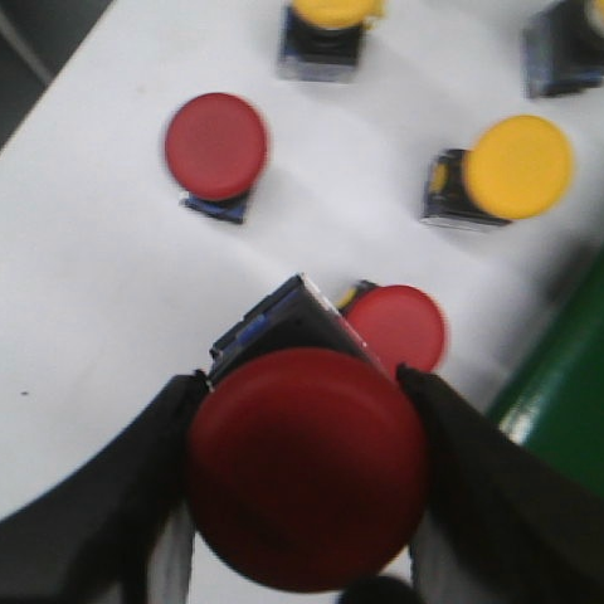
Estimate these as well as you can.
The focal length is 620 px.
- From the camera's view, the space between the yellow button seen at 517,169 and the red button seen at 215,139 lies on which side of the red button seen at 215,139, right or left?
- right
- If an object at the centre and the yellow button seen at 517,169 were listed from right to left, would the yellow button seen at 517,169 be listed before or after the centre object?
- before
